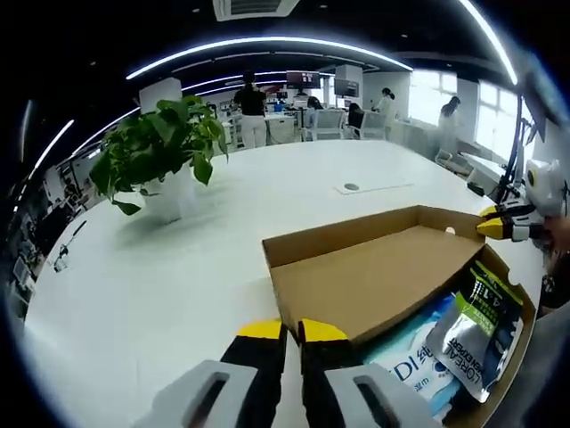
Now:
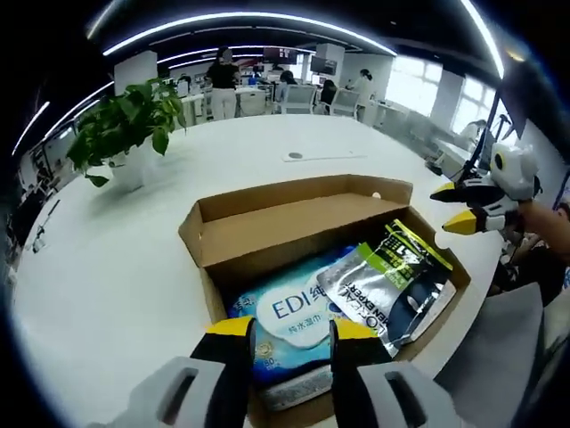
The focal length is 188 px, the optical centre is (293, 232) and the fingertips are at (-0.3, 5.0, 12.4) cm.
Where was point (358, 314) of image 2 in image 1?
[460, 369]
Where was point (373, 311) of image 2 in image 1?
[471, 362]
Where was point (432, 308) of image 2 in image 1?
[511, 346]
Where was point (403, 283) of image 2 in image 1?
[492, 328]
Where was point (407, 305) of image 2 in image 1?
[495, 349]
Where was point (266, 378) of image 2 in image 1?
out of view
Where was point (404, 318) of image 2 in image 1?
[493, 363]
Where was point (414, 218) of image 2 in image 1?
[490, 257]
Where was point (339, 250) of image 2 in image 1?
[436, 302]
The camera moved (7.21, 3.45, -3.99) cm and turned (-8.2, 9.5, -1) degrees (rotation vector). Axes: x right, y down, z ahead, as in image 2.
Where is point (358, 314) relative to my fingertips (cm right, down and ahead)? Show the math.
Match in image 1: (460, 369)
Lens distortion: too large to triangulate
Estimated depth ≈ 16.4 cm
Right of the camera ≈ 6.3 cm
Down from the camera ≈ 8.0 cm
From the fingertips = (right, down, depth) - fingertips = (6.3, 8.0, 16.4) - (-0.3, 5.0, 12.4) = (6.6, 3.0, 4.0) cm
Would the fingertips close on that exact spot? no
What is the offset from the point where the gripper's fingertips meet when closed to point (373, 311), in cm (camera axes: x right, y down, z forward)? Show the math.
Match in image 1: (471, 362)
Lens distortion: too large to triangulate
Estimated depth ≈ 16.4 cm
Right of the camera ≈ 7.9 cm
Down from the camera ≈ 7.8 cm
From the fingertips = (right, down, depth) - fingertips = (7.9, 7.8, 16.4) - (-0.3, 5.0, 12.4) = (8.2, 2.8, 4.0) cm
Would the fingertips close on that exact spot? no
